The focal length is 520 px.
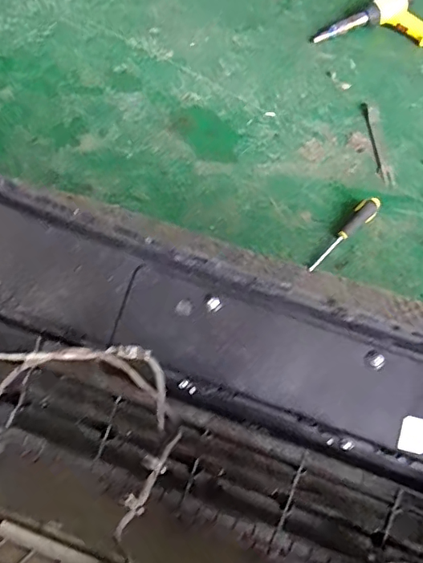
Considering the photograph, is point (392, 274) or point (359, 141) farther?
point (359, 141)

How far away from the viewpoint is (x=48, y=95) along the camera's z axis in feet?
3.727

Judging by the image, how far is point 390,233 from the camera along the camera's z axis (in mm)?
976

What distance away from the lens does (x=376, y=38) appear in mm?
1292

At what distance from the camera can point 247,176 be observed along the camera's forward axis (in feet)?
3.416

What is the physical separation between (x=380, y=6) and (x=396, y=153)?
1.529ft

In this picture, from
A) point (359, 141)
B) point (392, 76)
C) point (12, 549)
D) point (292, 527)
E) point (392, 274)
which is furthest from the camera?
point (392, 76)

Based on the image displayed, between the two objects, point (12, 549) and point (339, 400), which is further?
point (339, 400)

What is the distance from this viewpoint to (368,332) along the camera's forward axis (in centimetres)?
68.3

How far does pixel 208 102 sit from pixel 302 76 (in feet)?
0.764

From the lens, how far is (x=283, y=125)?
112.0 centimetres

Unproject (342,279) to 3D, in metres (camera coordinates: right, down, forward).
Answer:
(0.232, -0.003, 0.923)

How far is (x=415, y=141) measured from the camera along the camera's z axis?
1.123 meters

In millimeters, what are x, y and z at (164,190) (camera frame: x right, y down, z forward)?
(-91, -178, 1014)

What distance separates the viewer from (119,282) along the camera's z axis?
721mm

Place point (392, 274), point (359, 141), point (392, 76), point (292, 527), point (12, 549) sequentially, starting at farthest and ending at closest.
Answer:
point (392, 76) > point (359, 141) > point (392, 274) > point (292, 527) > point (12, 549)

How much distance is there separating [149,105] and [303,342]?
685 millimetres

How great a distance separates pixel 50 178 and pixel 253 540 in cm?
74.1

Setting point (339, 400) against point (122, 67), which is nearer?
point (339, 400)

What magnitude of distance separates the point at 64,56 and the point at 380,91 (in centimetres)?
73.8

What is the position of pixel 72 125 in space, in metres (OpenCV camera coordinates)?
(-0.292, -0.329, 1.092)

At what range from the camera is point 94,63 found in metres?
1.200

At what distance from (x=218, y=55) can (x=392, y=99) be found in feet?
1.366
